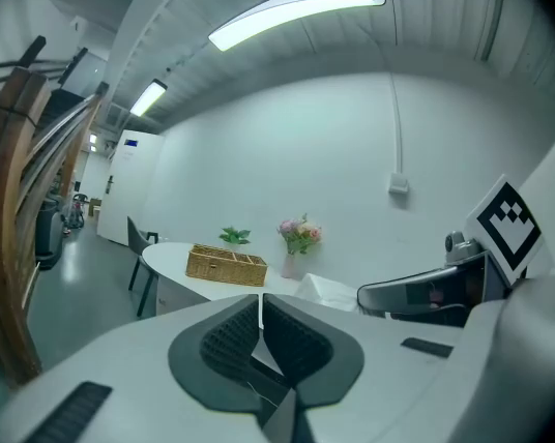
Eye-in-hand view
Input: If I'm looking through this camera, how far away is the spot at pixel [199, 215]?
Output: 4.4 feet.
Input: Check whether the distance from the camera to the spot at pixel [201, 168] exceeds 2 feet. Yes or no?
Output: Yes.
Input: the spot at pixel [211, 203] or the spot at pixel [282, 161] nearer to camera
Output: The spot at pixel [282, 161].
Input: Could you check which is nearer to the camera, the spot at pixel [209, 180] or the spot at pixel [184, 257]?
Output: The spot at pixel [184, 257].
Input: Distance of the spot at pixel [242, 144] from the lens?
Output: 4.1 feet.
